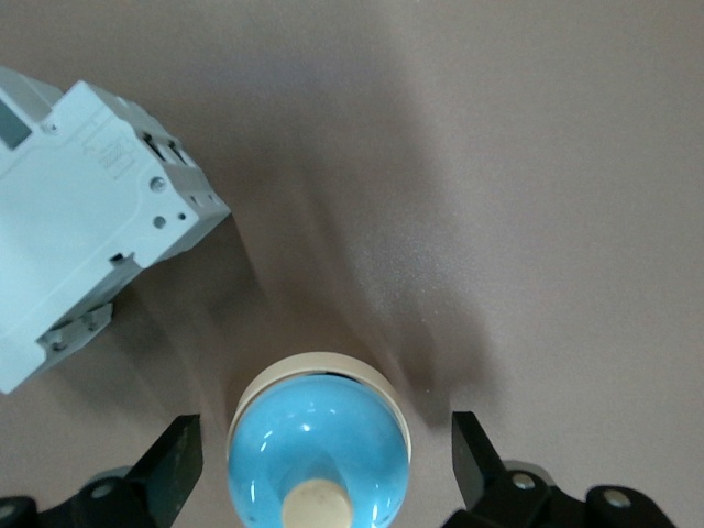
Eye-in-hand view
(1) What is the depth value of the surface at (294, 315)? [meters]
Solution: 0.150
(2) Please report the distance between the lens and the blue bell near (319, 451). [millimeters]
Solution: 122
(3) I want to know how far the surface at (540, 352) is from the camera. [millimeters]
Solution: 157
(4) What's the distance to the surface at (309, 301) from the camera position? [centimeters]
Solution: 14.9
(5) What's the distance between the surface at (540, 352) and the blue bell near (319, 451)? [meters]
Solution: 0.089
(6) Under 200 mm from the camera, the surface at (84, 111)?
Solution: Yes.
